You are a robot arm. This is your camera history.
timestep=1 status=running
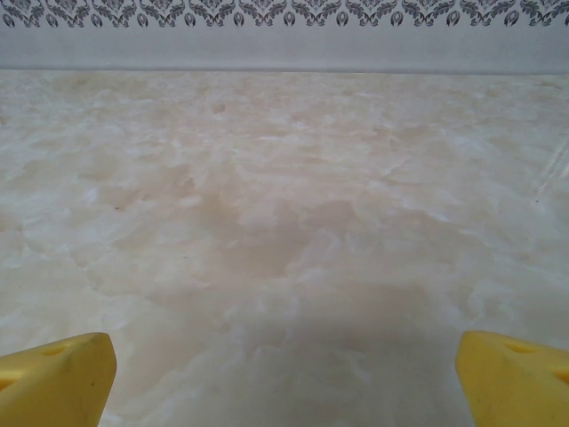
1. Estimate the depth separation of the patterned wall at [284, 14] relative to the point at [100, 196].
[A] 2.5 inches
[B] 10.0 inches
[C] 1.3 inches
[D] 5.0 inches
D
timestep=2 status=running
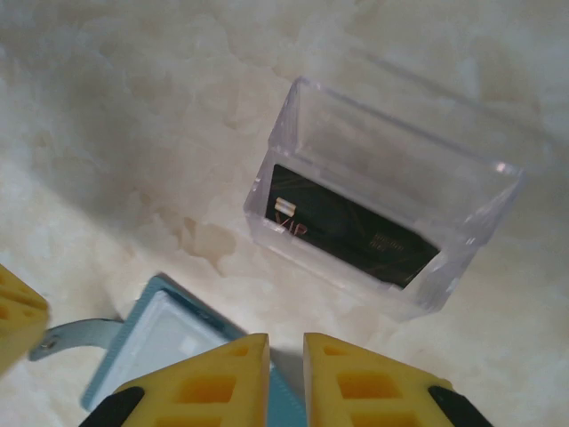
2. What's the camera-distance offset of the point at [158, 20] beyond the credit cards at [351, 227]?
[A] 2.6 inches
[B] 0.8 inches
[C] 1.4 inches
A
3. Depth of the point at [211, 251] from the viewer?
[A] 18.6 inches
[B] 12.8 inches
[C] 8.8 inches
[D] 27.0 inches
C
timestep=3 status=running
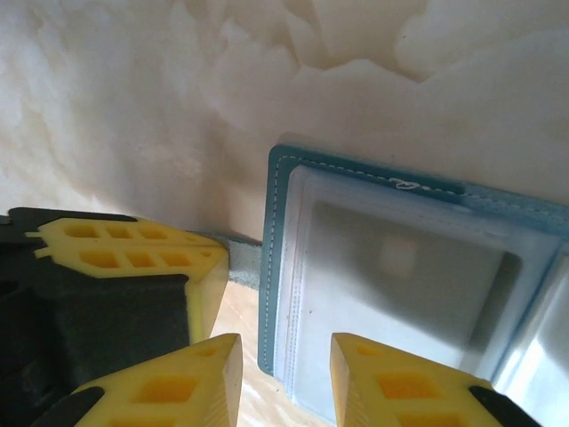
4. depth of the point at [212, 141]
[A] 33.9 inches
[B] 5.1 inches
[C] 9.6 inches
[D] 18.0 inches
B
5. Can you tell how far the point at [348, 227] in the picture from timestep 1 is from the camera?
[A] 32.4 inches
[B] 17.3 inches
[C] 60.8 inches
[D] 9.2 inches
D
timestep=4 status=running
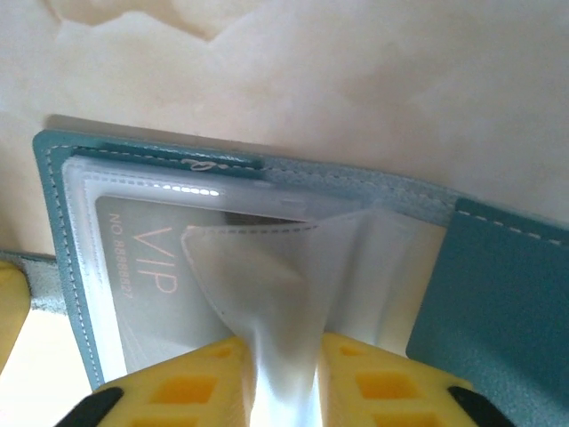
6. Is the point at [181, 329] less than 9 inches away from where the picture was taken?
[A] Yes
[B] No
A
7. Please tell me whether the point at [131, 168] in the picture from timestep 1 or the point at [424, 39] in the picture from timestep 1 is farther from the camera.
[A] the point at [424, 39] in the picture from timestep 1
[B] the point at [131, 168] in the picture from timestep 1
A
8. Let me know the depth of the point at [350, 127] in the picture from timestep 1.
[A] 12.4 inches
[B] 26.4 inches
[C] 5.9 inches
A
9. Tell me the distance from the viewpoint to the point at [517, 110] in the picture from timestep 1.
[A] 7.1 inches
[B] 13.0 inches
B
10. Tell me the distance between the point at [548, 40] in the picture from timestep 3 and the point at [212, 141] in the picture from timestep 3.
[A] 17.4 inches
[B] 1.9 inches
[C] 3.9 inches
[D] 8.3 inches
C
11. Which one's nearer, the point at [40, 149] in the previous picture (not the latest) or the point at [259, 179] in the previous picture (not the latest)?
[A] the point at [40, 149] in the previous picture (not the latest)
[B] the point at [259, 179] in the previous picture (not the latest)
B
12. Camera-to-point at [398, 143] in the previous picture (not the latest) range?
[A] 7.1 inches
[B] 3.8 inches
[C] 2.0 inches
B
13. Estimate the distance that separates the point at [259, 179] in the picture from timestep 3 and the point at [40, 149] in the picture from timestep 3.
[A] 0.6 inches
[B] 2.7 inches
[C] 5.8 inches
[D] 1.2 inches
C
